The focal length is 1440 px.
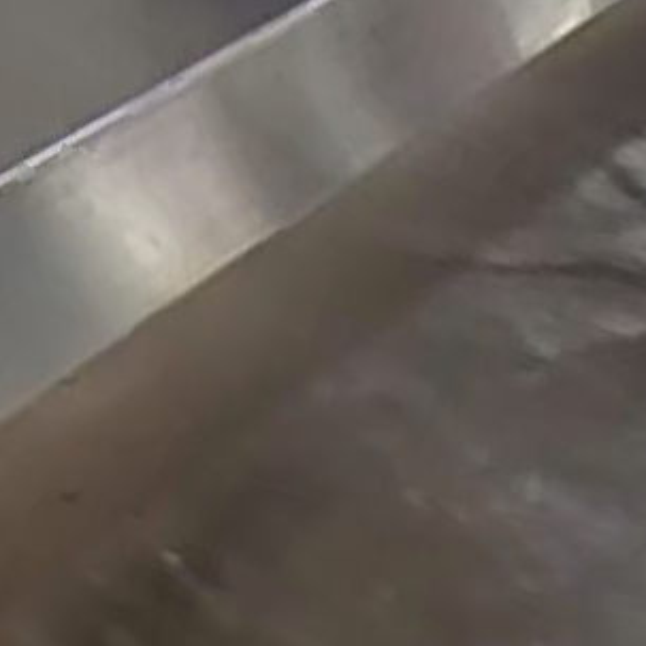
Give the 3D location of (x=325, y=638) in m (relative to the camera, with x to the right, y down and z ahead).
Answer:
(0.001, 0.109, 0.510)

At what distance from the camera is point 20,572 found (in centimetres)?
53.9

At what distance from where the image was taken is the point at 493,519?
0.549m

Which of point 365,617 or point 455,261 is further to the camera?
point 455,261

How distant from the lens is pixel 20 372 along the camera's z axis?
0.547 m

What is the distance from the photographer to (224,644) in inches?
19.97

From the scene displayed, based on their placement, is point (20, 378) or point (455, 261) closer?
point (20, 378)

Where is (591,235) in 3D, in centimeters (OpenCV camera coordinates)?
(12.2, -4.0, 66.0)

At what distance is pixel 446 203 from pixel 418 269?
4.5cm

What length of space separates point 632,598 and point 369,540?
95mm

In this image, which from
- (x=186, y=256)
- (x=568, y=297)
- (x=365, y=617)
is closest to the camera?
(x=365, y=617)

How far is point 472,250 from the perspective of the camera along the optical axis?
0.664 metres

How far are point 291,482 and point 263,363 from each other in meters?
0.105

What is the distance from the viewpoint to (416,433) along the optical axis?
0.575 metres

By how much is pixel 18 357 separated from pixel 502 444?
0.191 meters

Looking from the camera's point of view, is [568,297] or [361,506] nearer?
[361,506]

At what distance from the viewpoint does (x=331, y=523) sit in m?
0.543

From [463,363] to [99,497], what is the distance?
158 mm

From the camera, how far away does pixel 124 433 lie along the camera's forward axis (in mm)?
576

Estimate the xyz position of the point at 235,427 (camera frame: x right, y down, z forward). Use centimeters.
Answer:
(-3.5, 4.1, 57.7)

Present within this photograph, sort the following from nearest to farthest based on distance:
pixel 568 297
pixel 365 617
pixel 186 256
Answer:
pixel 365 617 → pixel 186 256 → pixel 568 297

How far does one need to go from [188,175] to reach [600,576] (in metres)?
0.217

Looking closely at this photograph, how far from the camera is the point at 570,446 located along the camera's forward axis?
1.875 ft
